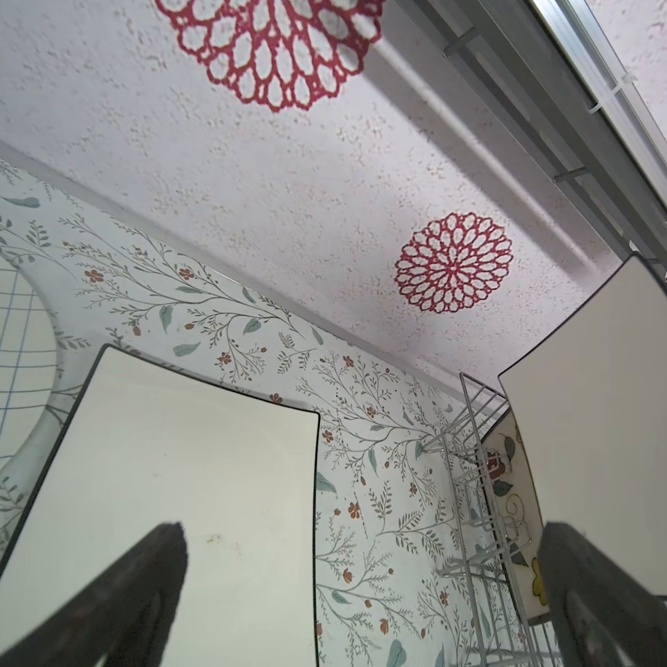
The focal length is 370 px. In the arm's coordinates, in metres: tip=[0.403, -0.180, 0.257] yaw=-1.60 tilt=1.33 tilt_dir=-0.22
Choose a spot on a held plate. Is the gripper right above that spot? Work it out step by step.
Held plate: pixel (612, 432)
Going straight down, the gripper lands: below the picture
Error right in the picture ~ 0.265 m
Error up in the picture ~ 0.131 m
Picture right, in the arm's axes = (cos(yaw), sin(yaw)) = (cos(-1.60), sin(-1.60)) = (-0.029, -1.000)
Picture up, in the arm's axes = (-sin(yaw), cos(yaw)) = (1.000, -0.029)
Move = error right * picture right + error up * picture up = 0.265 * (-0.029, -1.000) + 0.131 * (1.000, -0.029) = (0.123, -0.269) m
Goal = tip + move = (0.403, -0.180) + (0.123, -0.269) = (0.526, -0.449) m
Length of the move = sqrt(0.123**2 + (-0.269)**2) = 0.296 m
Lined up (within 0.02 m)? 0.296 >= 0.02, so no
